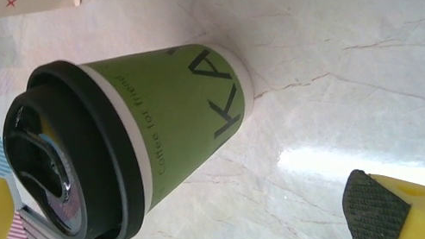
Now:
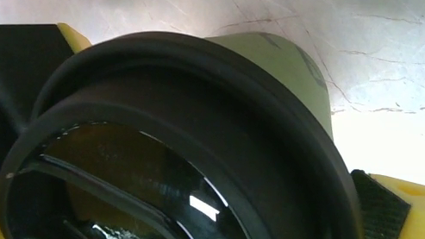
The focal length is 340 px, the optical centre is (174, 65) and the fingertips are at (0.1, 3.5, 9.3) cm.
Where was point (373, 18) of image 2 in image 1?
[262, 17]
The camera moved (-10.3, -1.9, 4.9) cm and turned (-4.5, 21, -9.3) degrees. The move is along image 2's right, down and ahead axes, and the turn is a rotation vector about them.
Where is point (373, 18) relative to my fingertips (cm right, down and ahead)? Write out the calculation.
Match in image 1: (262, 17)
Lens distortion: small
Corrected for the turn = (262, 17) rotated by (4.5, -21, 9.3) degrees = (145, -4)
Parallax in x = 145 - 373 = -228 px
Pixels from centre = 145 - 174 = -29 px
Depth = (focal length × move right - pixels from centre × move ahead) / parallax = (340 × (-10.3) - (-29) × 4.9) / (-228) = (-3502 - (-142.1)) / (-228) = -3359.9 / (-228) = 14.7 cm
Right of the camera = (x - centre x) × depth / focal length = (373 - 174) × 14.7 / 340 = 8.6 cm
Down from the camera = (y - centre y) × depth / focal length = (18 - 65) × 14.7 / 340 = -2.0 cm
Offset = (right, down, depth) - fingertips = (8.6, -2.0, 14.7) - (0.1, 3.5, 9.3) = (8.5, -5.5, 5.4) cm
Between the fingers? no
